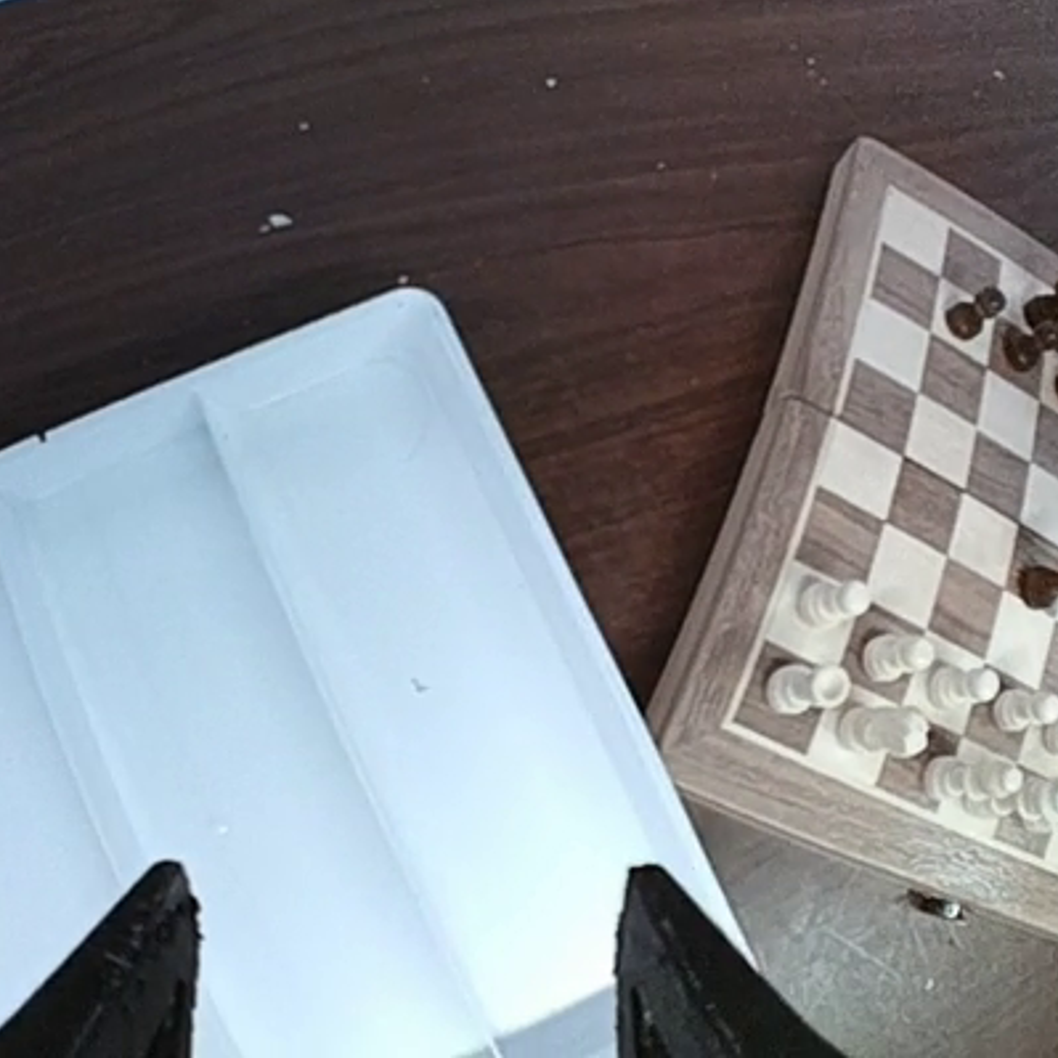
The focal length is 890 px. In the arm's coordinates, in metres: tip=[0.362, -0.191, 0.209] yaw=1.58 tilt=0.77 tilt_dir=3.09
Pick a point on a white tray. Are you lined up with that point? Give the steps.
White tray: at (266, 635)
Going straight down, the gripper lands at: (373, 809)
Error right in the image ≈ -0.036 m
Error up in the image ≈ 0.057 m
Image right, in the arm's axes = (cos(yaw), sin(yaw)) = (cos(1.58), sin(1.58)) = (-0.009, 1.000)
Image up, in the arm's axes = (-sin(yaw), cos(yaw)) = (-1.000, -0.009)
Move = error right × image right + error up × image up = -0.036 × (-0.009, 1.000) + 0.057 × (-1.000, -0.009) = (-0.057, -0.037) m
Goal = tip + move = (0.362, -0.191) + (-0.057, -0.037) = (0.305, -0.228) m
Length of the move = √((-0.057)² + (-0.037)²) = 0.068 m
Lined up (within 0.02 m)? 0.068 ≥ 0.02, so no
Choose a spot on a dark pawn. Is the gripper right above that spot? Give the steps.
Dark pawn: at (1046, 587)
Going straight down, the gripper lands at: (373, 809)
Error right in the image ≈ 0.252 m
Error up in the image ≈ 0.064 m
Image right, in the arm's axes = (cos(yaw), sin(yaw)) = (cos(1.58), sin(1.58)) = (-0.009, 1.000)
Image up, in the arm's axes = (-sin(yaw), cos(yaw)) = (-1.000, -0.009)
Move = error right × image right + error up × image up = 0.252 × (-0.009, 1.000) + 0.064 × (-1.000, -0.009) = (-0.066, 0.251) m
Goal = tip + move = (0.362, -0.191) + (-0.066, 0.251) = (0.296, 0.060) m
Length of the move = √((-0.066)² + 0.251²) = 0.260 m
Lined up (within 0.02 m)? 0.260 ≥ 0.02, so no
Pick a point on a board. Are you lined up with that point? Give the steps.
Board: at (916, 468)
Going straight down, the gripper lands at: (373, 809)
Error right in the image ≈ 0.200 m
Error up in the image ≈ 0.113 m
Image right, in the arm's axes = (cos(yaw), sin(yaw)) = (cos(1.58), sin(1.58)) = (-0.009, 1.000)
Image up, in the arm's axes = (-sin(yaw), cos(yaw)) = (-1.000, -0.009)
Move = error right × image right + error up × image up = 0.200 × (-0.009, 1.000) + 0.113 × (-1.000, -0.009) = (-0.115, 0.199) m
Goal = tip + move = (0.362, -0.191) + (-0.115, 0.199) = (0.247, 0.008) m
Length of the move = √((-0.115)² + 0.199²) = 0.230 m
Lined up (within 0.02 m)? 0.230 ≥ 0.02, so no
